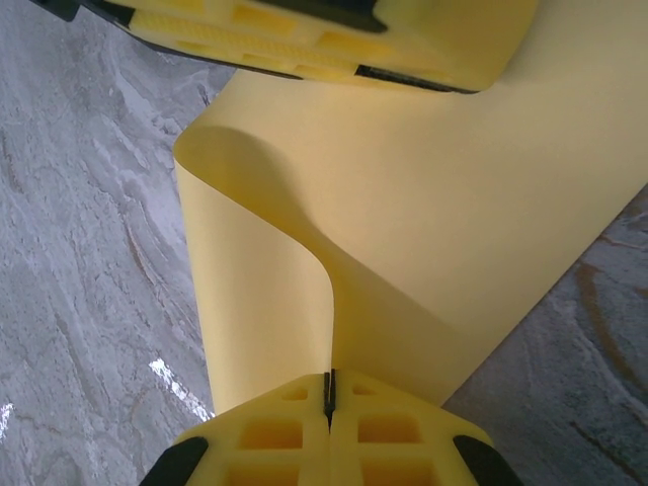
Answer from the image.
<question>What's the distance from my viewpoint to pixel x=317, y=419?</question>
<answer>6.9 cm.</answer>
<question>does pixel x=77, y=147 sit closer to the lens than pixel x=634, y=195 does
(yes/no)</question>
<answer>No.</answer>
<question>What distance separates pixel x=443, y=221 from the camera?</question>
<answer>8.3 cm.</answer>
